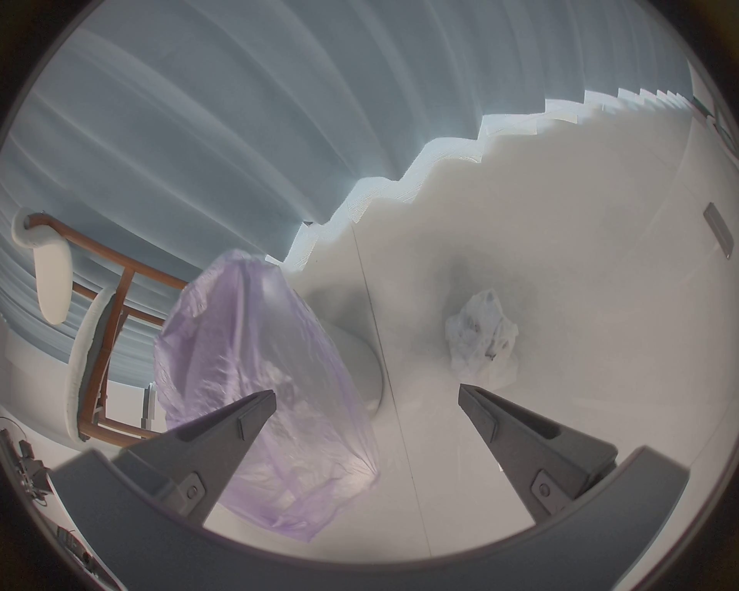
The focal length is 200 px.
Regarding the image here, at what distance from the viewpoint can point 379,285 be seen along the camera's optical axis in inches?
14.47

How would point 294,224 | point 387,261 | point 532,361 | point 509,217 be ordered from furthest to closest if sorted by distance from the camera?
1. point 294,224
2. point 387,261
3. point 509,217
4. point 532,361

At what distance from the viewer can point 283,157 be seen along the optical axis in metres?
0.33

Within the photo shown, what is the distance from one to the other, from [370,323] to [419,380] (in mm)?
130

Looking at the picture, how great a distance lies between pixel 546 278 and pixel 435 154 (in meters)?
0.38

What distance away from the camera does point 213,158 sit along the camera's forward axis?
0.32 meters

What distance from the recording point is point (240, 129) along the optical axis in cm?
24.9

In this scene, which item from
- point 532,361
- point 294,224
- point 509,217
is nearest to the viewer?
point 532,361

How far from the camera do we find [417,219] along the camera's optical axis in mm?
366

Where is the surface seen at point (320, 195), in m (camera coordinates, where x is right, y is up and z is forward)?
(-0.112, 0.236, 0.430)

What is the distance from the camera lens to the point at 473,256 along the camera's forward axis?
28.3 centimetres

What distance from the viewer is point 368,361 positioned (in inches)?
11.29

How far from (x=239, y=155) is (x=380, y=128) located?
0.28 metres

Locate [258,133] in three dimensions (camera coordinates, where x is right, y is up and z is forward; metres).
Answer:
(-0.203, 0.302, 0.276)

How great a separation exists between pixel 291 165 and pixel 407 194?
254mm

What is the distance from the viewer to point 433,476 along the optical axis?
19.8 centimetres

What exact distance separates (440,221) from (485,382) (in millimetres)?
273

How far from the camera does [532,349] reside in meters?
0.20

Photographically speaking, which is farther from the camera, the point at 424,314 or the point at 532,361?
the point at 424,314

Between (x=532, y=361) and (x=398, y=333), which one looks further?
(x=398, y=333)

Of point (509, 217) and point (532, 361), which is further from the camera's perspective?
point (509, 217)

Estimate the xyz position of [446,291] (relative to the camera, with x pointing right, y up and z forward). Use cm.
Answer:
(11.9, 0.8, 29.3)

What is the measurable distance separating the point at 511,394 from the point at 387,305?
23.0 cm
